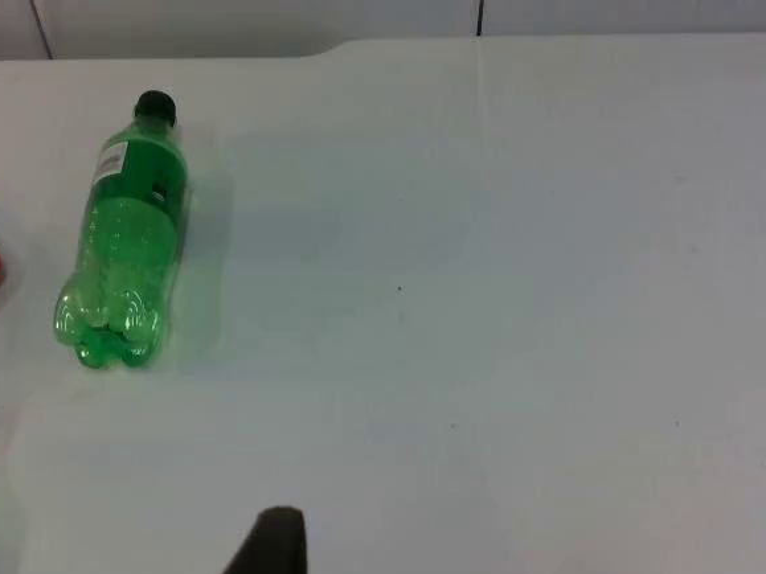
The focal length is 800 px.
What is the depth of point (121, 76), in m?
0.702
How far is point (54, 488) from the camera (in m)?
0.444
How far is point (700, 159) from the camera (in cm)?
60.1
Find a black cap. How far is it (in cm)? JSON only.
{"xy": [152, 105], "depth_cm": 59.9}
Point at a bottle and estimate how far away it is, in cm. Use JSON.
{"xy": [114, 296], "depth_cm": 47.2}
